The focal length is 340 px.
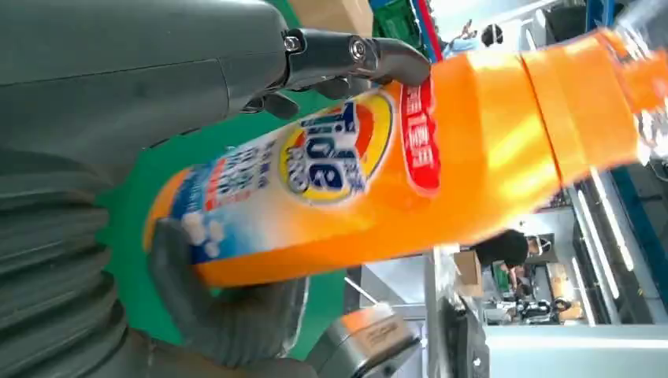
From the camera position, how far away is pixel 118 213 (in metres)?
0.314

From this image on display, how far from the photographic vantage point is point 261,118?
0.551 m

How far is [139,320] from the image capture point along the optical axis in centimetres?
30.4

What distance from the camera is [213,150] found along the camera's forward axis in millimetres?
441

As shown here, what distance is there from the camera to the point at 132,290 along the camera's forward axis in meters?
0.306

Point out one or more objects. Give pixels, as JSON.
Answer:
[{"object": "labelled bottle", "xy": [441, 157]}]
